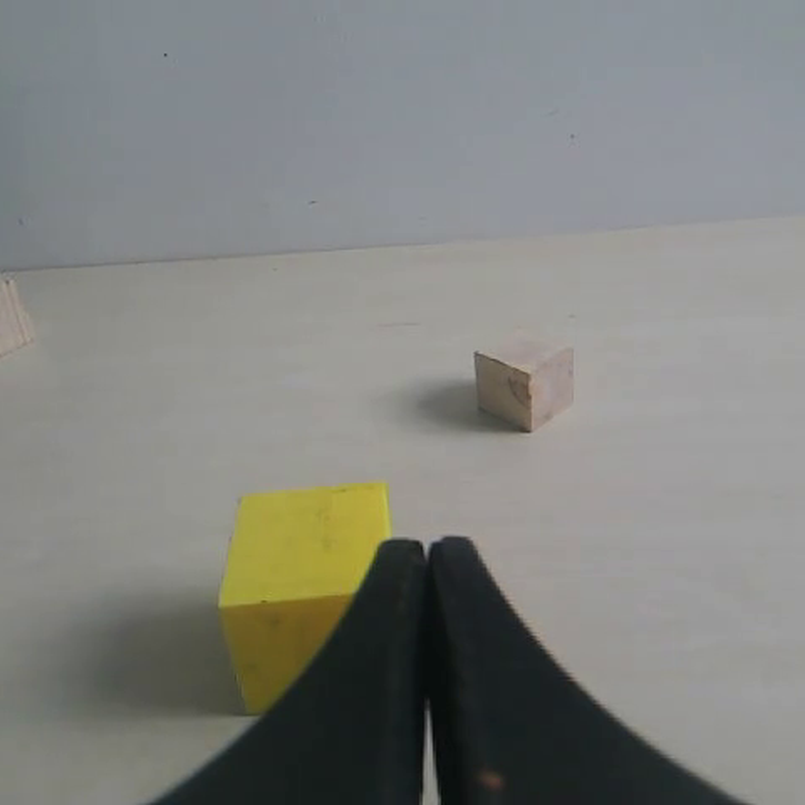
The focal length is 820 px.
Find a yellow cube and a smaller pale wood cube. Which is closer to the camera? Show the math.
Yellow cube: at (306, 544), depth ≈ 31.0 cm
Smaller pale wood cube: at (525, 376), depth ≈ 43.8 cm
Compare the depths: 31.0 < 43.8
Closer: yellow cube
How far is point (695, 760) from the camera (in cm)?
29.0
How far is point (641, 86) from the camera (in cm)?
61.7
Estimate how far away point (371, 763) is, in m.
0.065
